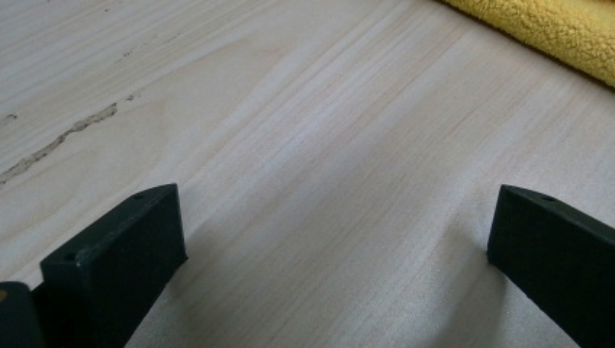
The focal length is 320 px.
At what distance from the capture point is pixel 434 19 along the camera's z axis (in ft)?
0.479

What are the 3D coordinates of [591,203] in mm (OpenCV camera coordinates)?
(95, 10, 105)

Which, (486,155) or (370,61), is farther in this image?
(370,61)

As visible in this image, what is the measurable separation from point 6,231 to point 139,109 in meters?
0.058

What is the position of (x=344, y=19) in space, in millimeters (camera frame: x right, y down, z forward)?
(17, -72, 146)

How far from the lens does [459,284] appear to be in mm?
94

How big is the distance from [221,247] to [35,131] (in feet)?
0.286

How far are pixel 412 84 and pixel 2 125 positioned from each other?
0.160 metres

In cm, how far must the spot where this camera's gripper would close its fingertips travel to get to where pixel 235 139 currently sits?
4.1

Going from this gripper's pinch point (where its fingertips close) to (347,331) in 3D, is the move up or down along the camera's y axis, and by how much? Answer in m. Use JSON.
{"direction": "down", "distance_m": 0.037}

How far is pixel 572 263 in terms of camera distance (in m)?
0.064

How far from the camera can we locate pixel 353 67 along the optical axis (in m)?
0.132

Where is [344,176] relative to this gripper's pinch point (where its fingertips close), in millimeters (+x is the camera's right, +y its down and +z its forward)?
(3, -7, -4)

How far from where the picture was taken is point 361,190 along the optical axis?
4.22 inches

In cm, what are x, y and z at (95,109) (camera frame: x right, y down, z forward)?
(-8.3, -2.5, 12.2)

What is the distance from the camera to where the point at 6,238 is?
0.099m

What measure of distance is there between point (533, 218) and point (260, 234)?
0.241 feet

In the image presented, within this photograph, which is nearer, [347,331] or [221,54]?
[347,331]

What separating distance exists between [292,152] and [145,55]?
8.1 centimetres

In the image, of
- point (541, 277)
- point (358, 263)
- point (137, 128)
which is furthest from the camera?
point (137, 128)

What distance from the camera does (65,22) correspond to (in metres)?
0.145

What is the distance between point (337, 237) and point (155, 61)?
0.106m

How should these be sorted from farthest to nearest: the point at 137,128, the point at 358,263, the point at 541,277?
the point at 137,128, the point at 358,263, the point at 541,277

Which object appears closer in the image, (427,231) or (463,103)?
(427,231)

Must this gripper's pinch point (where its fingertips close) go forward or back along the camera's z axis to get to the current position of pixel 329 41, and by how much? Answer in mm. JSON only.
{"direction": "forward", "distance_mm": 26}

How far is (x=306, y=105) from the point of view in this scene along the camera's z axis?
12.3cm

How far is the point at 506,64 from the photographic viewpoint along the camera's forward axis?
133mm
